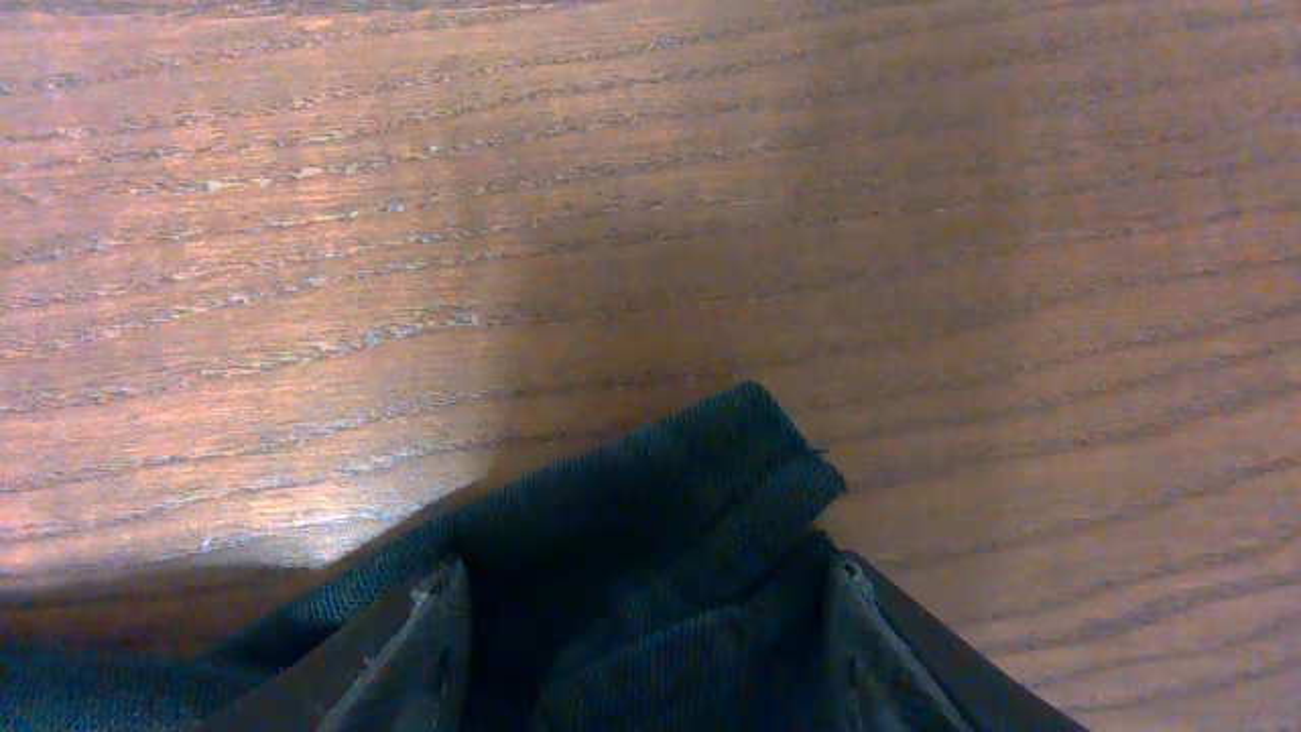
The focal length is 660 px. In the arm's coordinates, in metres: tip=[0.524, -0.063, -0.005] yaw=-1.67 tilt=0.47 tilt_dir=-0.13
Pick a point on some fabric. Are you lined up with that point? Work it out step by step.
Fabric: at (665, 600)
Where the gripper would land: (643, 602)
Gap right in the image ~ 0.004 m
Gap up in the image ~ 0.000 m
Image right, in the arm's axes = (cos(yaw), sin(yaw)) = (cos(-1.67), sin(-1.67)) = (-0.099, -0.995)
Image up, in the arm's axes = (-sin(yaw), cos(yaw)) = (0.995, -0.099)
Move = gap right * image right + gap up * image up = 0.004 * (-0.099, -0.995) + 0.000 * (0.995, -0.099) = (0.000, -0.004) m
Goal = tip + move = (0.524, -0.063) + (0.000, -0.004) = (0.524, -0.067) m
Distance to move = sqrt(0.000**2 + (-0.004)**2) = 0.004 m
Lined up (within 0.02 m)? 0.004 < 0.02, so yes
